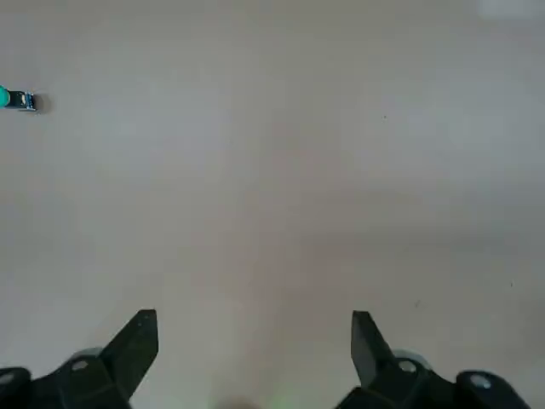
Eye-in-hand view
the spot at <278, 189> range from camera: 0.651 metres.
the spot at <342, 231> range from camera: 0.666 metres.
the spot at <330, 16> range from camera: 0.604 metres.
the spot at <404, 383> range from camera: 0.088 metres.
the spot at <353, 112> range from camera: 0.631 metres.
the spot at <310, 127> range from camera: 0.634 metres.
